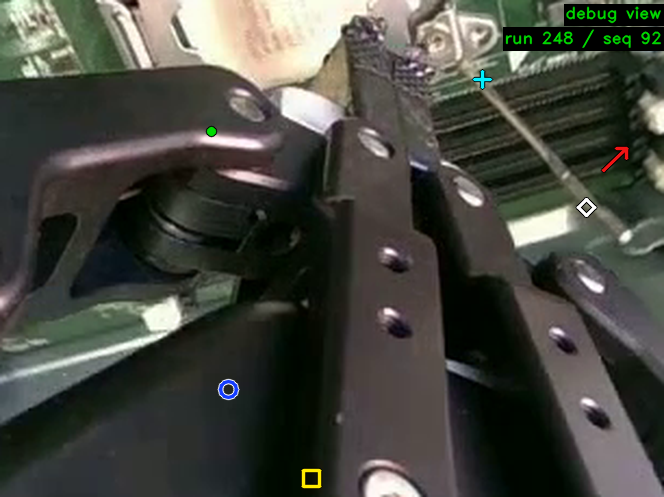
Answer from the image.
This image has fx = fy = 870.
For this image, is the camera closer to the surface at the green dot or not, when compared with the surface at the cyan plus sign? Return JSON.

{"value": true}

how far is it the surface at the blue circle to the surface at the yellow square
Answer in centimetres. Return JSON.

{"value_cm": 1.4}

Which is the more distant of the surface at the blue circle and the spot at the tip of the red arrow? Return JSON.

{"value": "spot at the tip of the red arrow"}

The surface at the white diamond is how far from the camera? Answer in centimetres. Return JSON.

{"value_cm": 25.7}

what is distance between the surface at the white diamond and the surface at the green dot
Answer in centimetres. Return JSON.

{"value_cm": 17.8}

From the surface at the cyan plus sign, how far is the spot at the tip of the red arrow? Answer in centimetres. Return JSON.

{"value_cm": 4.7}

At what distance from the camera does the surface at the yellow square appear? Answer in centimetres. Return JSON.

{"value_cm": 6.5}

